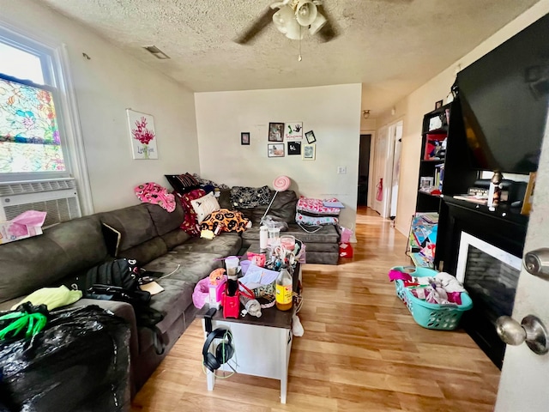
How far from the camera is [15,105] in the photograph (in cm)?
159

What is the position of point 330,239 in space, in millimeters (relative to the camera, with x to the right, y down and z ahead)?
(694, 408, 2852)

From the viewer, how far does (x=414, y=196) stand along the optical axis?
11.7 feet

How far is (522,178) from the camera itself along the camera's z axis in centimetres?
172

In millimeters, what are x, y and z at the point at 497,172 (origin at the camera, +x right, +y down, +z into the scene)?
(1541, -229, 1599)

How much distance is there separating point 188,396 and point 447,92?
150 inches

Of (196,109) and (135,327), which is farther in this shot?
(196,109)

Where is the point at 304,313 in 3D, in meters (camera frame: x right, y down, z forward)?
(0.25, 0.92, 1.98)

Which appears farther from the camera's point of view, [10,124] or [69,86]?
[69,86]

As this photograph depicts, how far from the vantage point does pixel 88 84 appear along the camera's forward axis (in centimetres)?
204

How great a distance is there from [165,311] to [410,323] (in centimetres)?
184

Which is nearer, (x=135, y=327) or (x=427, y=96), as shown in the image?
(x=135, y=327)

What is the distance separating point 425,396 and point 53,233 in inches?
97.3

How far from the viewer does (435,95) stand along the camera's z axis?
9.97ft

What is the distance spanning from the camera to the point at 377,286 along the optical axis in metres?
2.39

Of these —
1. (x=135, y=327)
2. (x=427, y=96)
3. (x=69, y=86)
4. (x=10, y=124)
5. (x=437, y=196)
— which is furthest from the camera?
(x=427, y=96)

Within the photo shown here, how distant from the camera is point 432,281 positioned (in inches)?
77.9

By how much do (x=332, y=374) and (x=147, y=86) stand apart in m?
3.33

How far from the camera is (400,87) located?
11.4 feet

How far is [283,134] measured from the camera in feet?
11.8

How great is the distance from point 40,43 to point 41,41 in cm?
1

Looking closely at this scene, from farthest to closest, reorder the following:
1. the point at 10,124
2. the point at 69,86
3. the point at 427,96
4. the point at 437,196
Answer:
the point at 427,96 > the point at 437,196 > the point at 69,86 > the point at 10,124

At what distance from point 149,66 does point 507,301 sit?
13.0 feet
